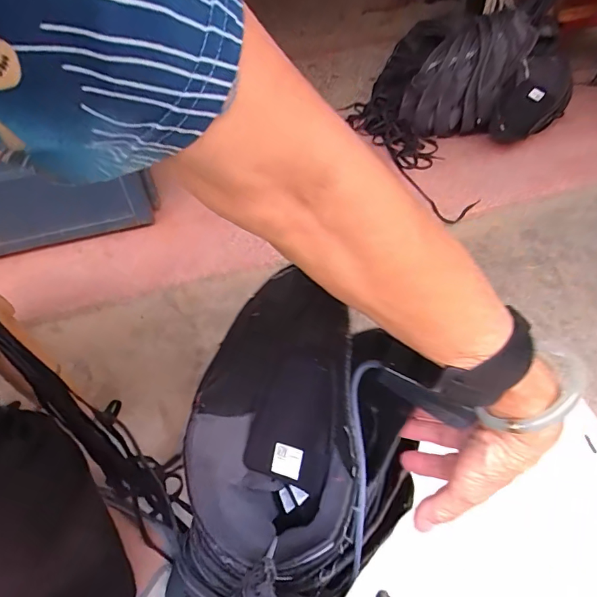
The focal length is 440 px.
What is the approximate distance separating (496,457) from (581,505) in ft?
1.336

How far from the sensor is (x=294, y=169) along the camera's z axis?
182 mm

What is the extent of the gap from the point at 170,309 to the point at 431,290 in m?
0.624

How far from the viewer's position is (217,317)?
0.751 meters

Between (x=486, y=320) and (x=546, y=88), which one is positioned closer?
(x=486, y=320)

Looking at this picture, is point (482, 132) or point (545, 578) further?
point (482, 132)

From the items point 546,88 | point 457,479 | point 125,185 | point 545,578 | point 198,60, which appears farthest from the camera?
point 546,88

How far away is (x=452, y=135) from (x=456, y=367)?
0.975 meters

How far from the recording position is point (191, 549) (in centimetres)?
39.3

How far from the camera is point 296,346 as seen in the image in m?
0.385

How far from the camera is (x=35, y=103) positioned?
135mm

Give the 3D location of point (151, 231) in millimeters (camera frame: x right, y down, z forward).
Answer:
(-298, -137, 894)

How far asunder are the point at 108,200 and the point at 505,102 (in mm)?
911

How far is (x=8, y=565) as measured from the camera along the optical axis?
0.569 feet

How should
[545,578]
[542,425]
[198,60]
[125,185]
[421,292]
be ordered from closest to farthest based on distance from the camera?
[198,60] → [421,292] → [542,425] → [545,578] → [125,185]

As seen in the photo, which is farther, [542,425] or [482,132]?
[482,132]

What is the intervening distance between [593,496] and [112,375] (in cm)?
68.4

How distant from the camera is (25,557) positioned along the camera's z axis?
181 mm

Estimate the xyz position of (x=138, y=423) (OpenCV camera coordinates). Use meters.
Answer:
(-0.227, 0.177, 0.625)

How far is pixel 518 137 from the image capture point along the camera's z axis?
1.013 meters

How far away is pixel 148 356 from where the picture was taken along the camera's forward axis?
708 millimetres

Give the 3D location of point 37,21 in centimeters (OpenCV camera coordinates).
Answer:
(-6.9, -7.3, 11.6)
